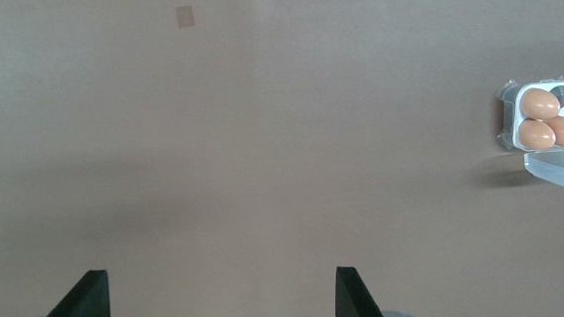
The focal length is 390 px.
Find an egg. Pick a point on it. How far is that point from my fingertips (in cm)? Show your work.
Where the fingertips would meet: at (224, 276), depth ≈ 16.4 cm
Egg: at (538, 103), depth ≈ 54.5 cm
Ahead = object depth - fingertip depth = 54.5 - 16.4 = 38.1 cm
Right of the fingertips ≈ 42.4 cm
Down from the fingertips ≈ -10.0 cm
Straight-line distance = sqrt(ahead^2 + right^2 + down^2) = sqrt(38.1^2 + 42.4^2 + (-10.0)^2) = 57.9 cm
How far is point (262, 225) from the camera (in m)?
0.600
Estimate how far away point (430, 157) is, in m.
0.597
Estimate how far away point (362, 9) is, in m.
0.563
